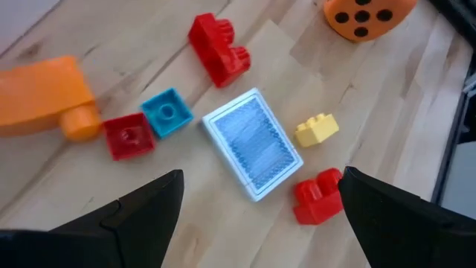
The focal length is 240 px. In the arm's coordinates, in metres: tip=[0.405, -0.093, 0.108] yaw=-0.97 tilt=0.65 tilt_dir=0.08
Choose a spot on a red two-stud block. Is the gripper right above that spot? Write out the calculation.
Red two-stud block: at (225, 59)
Spot straight below the gripper: (204, 182)
Error right in the picture ≈ 0.009 m
Error up in the picture ≈ 0.108 m
Picture right, in the arm's axes = (cos(yaw), sin(yaw)) = (cos(-0.97), sin(-0.97)) = (0.565, -0.825)
Picture up, in the arm's axes = (-sin(yaw), cos(yaw)) = (0.825, 0.565)
Move = error right × picture right + error up × picture up = 0.009 × (0.565, -0.825) + 0.108 × (0.825, 0.565) = (0.094, 0.054) m
New position = tip + move = (0.405, -0.093) + (0.094, 0.054) = (0.499, -0.039) m
Length of the move = √(0.094² + 0.054²) = 0.108 m
Lined up (within 0.02 m)? 0.108 ≥ 0.02, so no
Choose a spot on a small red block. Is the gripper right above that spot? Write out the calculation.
Small red block: at (128, 131)
Spot straight below the gripper: (204, 182)
Error right in the picture ≈ -0.066 m
Error up in the picture ≈ 0.038 m
Picture right, in the arm's axes = (cos(yaw), sin(yaw)) = (cos(-0.97), sin(-0.97)) = (0.565, -0.825)
Picture up, in the arm's axes = (-sin(yaw), cos(yaw)) = (0.825, 0.565)
Move = error right × picture right + error up × picture up = -0.066 × (0.565, -0.825) + 0.038 × (0.825, 0.565) = (-0.006, 0.076) m
New position = tip + move = (0.405, -0.093) + (-0.006, 0.076) = (0.399, -0.017) m
Length of the move = √((-0.006)² + 0.076²) = 0.076 m
Lined up (within 0.02 m)? 0.076 ≥ 0.02, so no
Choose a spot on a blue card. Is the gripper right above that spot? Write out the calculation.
Blue card: at (253, 144)
Spot straight below the gripper: (204, 182)
Error right in the picture ≈ 0.043 m
Error up in the picture ≈ 0.034 m
Picture right, in the arm's axes = (cos(yaw), sin(yaw)) = (cos(-0.97), sin(-0.97)) = (0.565, -0.825)
Picture up, in the arm's axes = (-sin(yaw), cos(yaw)) = (0.825, 0.565)
Move = error right × picture right + error up × picture up = 0.043 × (0.565, -0.825) + 0.034 × (0.825, 0.565) = (0.052, -0.016) m
New position = tip + move = (0.405, -0.093) + (0.052, -0.016) = (0.457, -0.109) m
Length of the move = √(0.052² + (-0.016)²) = 0.054 m
Lined up (within 0.02 m)? 0.054 ≥ 0.02, so no
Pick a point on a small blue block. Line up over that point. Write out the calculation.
Small blue block: at (167, 112)
Spot straight below the gripper: (204, 182)
Error right in the picture ≈ -0.037 m
Error up in the picture ≈ 0.057 m
Picture right, in the arm's axes = (cos(yaw), sin(yaw)) = (cos(-0.97), sin(-0.97)) = (0.565, -0.825)
Picture up, in the arm's axes = (-sin(yaw), cos(yaw)) = (0.825, 0.565)
Move = error right × picture right + error up × picture up = -0.037 × (0.565, -0.825) + 0.057 × (0.825, 0.565) = (0.026, 0.063) m
New position = tip + move = (0.405, -0.093) + (0.026, 0.063) = (0.431, -0.030) m
Length of the move = √(0.026² + 0.063²) = 0.068 m
Lined up before the move (within 0.02 m)? 0.068 ≥ 0.02, so no
